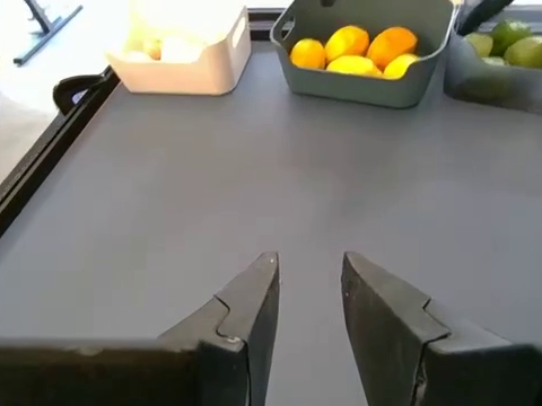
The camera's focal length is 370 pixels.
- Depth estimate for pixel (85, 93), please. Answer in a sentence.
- Along the camera's viewing axis, pixel (85, 93) is 0.549 m out.
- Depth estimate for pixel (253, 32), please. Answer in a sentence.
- Along the camera's viewing axis, pixel (253, 32) is 0.587 m out.
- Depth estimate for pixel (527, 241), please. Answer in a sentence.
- Along the camera's viewing axis, pixel (527, 241) is 0.323 m out.
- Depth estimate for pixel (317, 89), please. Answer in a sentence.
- Along the camera's viewing axis, pixel (317, 89) is 0.467 m out.
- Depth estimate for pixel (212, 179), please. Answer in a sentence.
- Along the camera's viewing axis, pixel (212, 179) is 0.425 m out.
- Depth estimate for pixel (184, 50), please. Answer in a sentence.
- Along the camera's viewing axis, pixel (184, 50) is 0.500 m out.
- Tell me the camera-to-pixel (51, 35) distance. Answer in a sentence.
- From the lens, pixel (51, 35) is about 2.691 m away.
